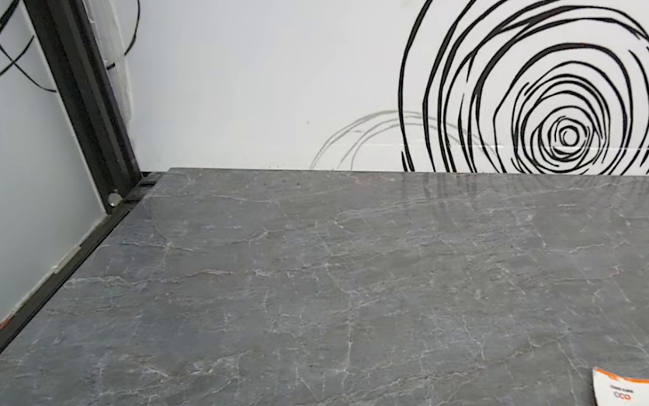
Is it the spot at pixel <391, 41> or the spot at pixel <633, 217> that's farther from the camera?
The spot at pixel <391, 41>
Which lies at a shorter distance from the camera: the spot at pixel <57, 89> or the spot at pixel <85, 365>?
The spot at pixel <85, 365>
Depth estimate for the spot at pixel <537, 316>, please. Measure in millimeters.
305 millimeters
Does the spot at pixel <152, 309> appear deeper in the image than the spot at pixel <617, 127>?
No
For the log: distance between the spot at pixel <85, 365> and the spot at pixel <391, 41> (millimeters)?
336 millimeters
